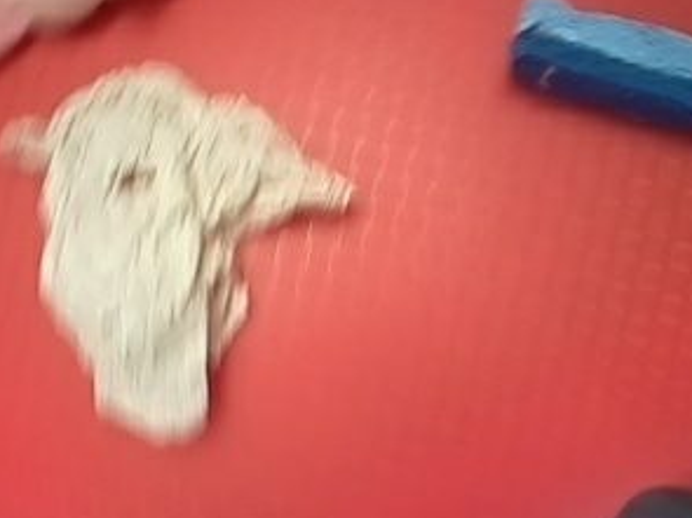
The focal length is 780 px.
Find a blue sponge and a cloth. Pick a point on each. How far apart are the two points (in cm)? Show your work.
Blue sponge: pixel (655, 73), depth ≈ 20.8 cm
Cloth: pixel (160, 172), depth ≈ 21.6 cm
Offset across the image ≈ 13.8 cm
Depth offset = 21.6 - 20.8 = 0.8 cm
Distance = sqrt(offset across the image^2 + depth offset^2) = sqrt(13.8^2 + 0.8^2) = 13.8 cm
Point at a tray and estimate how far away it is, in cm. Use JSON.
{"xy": [573, 308], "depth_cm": 22.9}
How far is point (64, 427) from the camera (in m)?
0.240
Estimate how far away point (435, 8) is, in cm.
23.8
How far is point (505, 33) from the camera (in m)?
0.236
